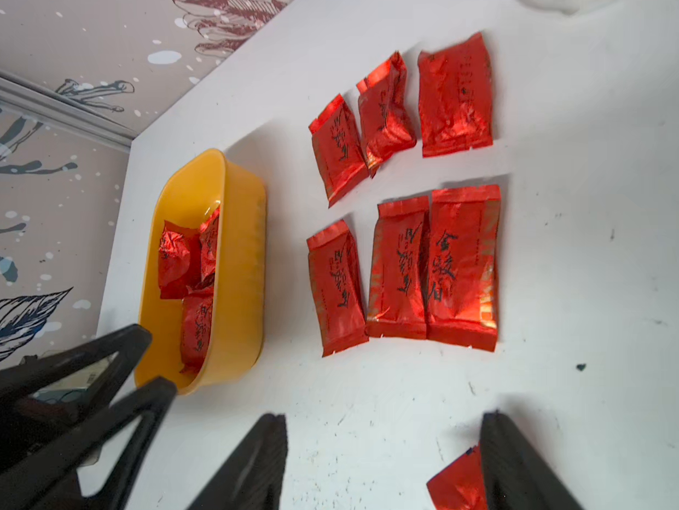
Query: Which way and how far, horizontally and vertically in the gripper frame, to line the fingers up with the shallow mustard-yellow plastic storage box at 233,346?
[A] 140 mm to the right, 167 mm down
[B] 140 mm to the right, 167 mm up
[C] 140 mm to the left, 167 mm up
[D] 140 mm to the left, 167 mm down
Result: D
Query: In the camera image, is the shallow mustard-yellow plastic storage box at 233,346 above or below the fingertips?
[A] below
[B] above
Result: B
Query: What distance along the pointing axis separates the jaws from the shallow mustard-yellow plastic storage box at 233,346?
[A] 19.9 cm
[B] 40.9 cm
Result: A
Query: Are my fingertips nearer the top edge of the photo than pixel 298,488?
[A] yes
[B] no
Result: A
